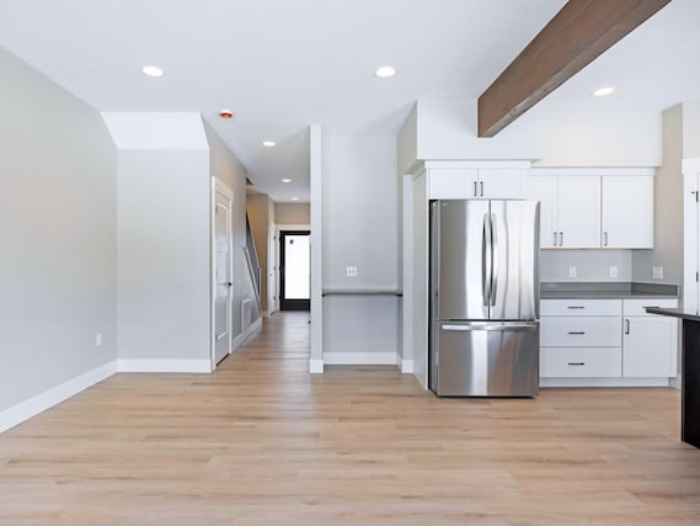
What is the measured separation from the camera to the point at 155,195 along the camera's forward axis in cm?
450

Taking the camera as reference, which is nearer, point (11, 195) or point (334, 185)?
point (11, 195)

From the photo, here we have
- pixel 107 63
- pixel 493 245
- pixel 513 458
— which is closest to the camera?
pixel 513 458

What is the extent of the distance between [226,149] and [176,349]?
98.8 inches

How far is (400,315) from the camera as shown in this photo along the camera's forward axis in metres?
4.83

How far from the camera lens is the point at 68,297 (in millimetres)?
3618

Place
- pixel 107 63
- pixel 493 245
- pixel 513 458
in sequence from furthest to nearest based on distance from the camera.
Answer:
pixel 493 245, pixel 107 63, pixel 513 458

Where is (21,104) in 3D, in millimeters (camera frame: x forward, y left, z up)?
(3069, 2423, 1170)

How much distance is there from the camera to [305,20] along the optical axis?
2.57m

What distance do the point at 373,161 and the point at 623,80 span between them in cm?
244

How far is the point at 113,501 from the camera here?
6.80 feet

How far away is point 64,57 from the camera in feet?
9.85

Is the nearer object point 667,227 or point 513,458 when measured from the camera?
point 513,458

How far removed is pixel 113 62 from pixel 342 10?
180cm

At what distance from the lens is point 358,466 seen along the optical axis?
248cm

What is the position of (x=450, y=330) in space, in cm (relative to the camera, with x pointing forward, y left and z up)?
(377, -88, -59)

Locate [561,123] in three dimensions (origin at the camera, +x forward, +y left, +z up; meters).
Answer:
(4.33, -2.09, 1.38)

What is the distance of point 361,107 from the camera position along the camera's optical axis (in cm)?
404

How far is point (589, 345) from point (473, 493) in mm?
2468

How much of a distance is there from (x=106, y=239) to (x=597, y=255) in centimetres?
507

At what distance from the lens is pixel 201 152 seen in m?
4.50

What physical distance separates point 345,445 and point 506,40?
9.28ft

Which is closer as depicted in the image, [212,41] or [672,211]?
[212,41]
